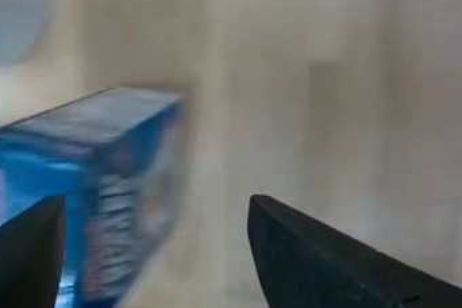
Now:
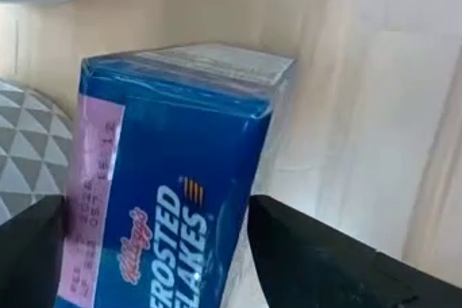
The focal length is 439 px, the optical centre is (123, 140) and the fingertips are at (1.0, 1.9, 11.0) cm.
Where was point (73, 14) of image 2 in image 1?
[26, 70]
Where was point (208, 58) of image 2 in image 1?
[88, 113]
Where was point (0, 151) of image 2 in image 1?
out of view
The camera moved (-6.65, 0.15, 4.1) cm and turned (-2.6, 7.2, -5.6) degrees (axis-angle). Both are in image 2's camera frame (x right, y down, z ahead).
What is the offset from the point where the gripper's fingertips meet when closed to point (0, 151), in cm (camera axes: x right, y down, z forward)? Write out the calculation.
Match in image 1: out of view, so can't triangulate
Depth by eye ≈ 16.6 cm
Right of the camera = (x − centre x) × depth / focal length = (0 − 123) × 16.6 / 439 = -4.7 cm
Down from the camera = (y − centre y) × depth / focal length = (151 − 140) × 16.6 / 439 = 0.4 cm
From the fingertips = (right, down, depth) − fingertips = (-4.7, 0.4, 16.6) − (1.0, 1.9, 11.0) = (-5.7, -1.5, 5.6) cm
Between the fingers? no
